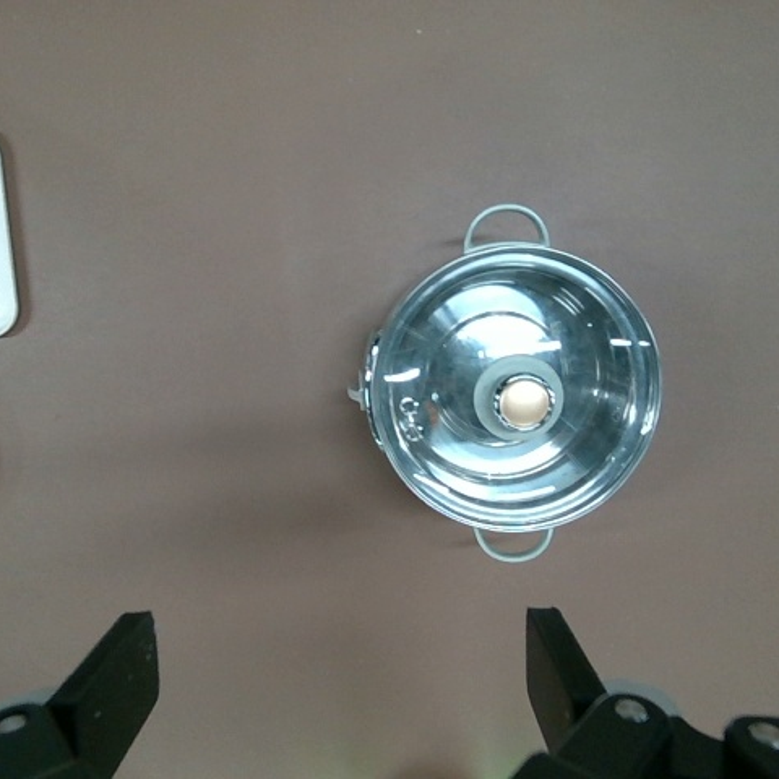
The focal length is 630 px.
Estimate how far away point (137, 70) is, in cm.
63.4
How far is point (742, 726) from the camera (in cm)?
9.8
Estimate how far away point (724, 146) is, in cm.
61.6
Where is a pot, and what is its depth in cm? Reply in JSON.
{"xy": [513, 395], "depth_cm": 47.3}
